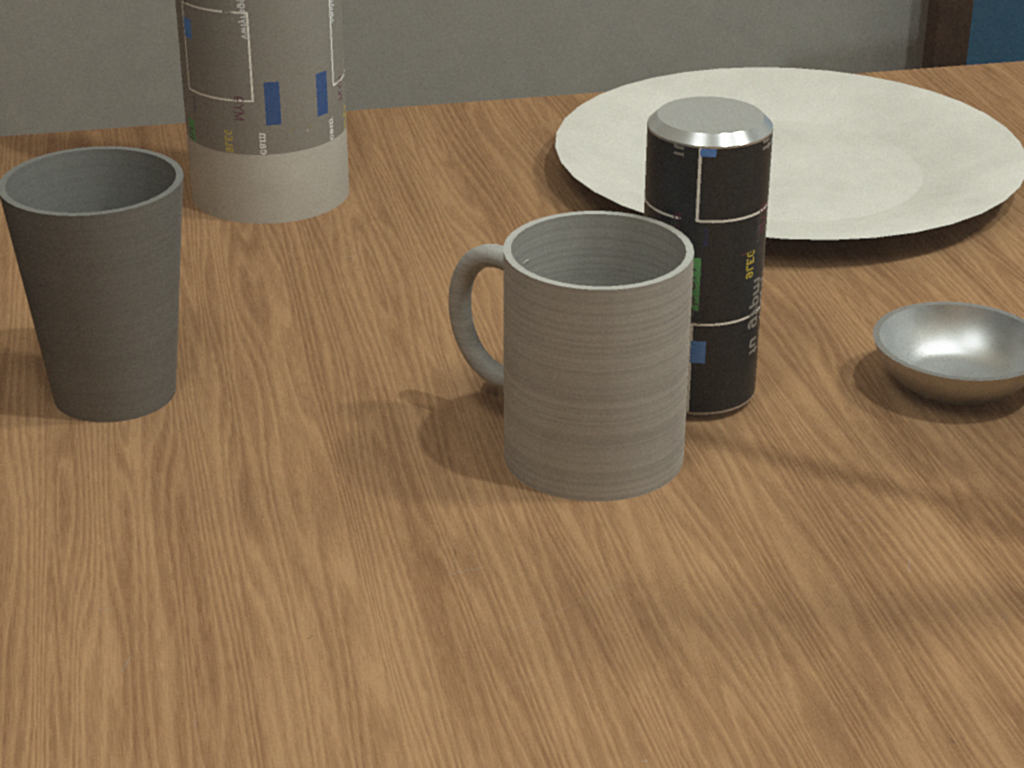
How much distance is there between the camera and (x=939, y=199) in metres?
1.04

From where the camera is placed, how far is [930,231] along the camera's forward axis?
1.03 m

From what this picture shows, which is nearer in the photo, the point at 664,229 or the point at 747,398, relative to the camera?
the point at 664,229

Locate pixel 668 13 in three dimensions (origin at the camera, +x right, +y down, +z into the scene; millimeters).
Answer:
(273, -647, 3330)

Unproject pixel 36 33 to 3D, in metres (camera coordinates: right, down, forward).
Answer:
(-0.818, -0.603, 3.282)

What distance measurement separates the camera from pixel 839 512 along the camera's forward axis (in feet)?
2.56

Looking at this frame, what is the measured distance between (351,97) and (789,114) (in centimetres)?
227.3

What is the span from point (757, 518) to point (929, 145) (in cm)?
41.9

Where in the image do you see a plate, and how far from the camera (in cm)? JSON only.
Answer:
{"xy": [822, 149], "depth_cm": 112.2}

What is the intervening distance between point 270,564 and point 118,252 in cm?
15.3

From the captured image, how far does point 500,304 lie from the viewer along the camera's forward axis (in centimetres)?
94.9

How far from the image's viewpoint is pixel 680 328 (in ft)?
2.52

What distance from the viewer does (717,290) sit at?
81.4 centimetres

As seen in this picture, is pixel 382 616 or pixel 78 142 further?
pixel 78 142

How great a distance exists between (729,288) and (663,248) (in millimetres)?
38

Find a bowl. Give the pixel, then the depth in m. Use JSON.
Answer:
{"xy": [953, 351], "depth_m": 0.891}

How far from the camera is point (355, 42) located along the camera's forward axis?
10.900ft

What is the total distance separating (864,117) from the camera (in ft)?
3.80

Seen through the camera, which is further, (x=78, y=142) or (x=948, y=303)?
(x=78, y=142)
